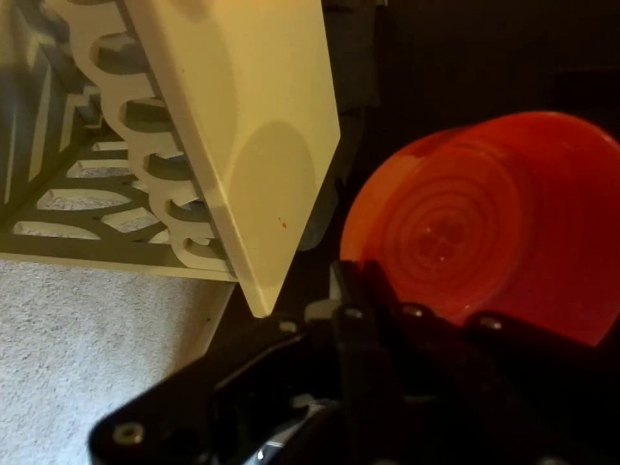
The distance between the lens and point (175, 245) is 37.3 centimeters.
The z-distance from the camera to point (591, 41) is 211.5 centimeters.
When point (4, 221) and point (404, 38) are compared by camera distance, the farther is point (404, 38).
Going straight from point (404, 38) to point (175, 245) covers 219.8 centimeters.
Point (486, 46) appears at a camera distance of 222.5 centimeters.
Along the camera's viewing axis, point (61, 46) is 53.1 centimeters out.
